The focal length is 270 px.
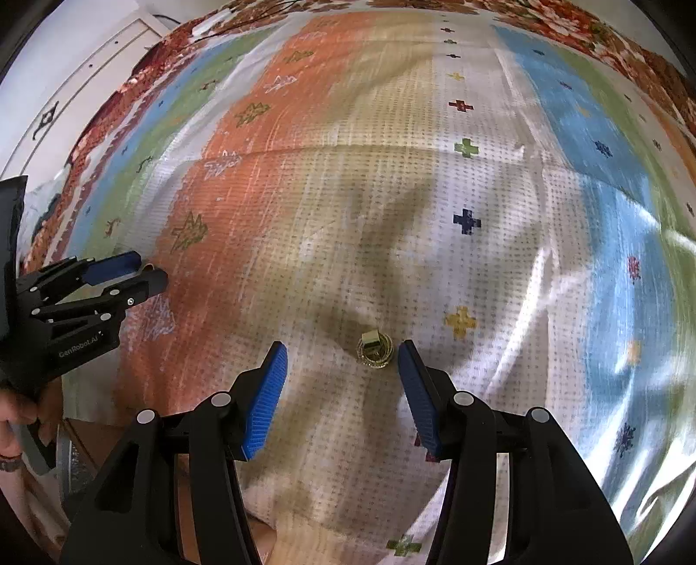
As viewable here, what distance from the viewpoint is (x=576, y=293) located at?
11.0 centimetres

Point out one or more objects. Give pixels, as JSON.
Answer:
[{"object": "gold ring", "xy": [374, 350]}]

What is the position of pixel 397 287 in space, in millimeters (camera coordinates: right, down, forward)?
(25, 2, 133)

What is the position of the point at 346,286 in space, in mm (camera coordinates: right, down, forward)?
(-1, 2, 139)

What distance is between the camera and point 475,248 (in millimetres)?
131

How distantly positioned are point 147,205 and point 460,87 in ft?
1.026

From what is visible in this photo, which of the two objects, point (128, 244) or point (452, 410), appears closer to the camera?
point (452, 410)

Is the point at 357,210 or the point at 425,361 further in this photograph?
the point at 357,210

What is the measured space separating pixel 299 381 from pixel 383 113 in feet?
0.636

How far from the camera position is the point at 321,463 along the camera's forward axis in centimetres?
10.9

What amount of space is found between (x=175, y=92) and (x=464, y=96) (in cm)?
46.1

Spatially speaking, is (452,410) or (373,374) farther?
(373,374)

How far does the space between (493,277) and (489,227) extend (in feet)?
0.096

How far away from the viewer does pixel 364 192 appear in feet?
0.511

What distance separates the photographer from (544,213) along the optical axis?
0.417 feet

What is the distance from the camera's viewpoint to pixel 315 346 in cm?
13.2

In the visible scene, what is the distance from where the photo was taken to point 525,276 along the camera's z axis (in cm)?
12.0

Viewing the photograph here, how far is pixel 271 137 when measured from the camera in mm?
193
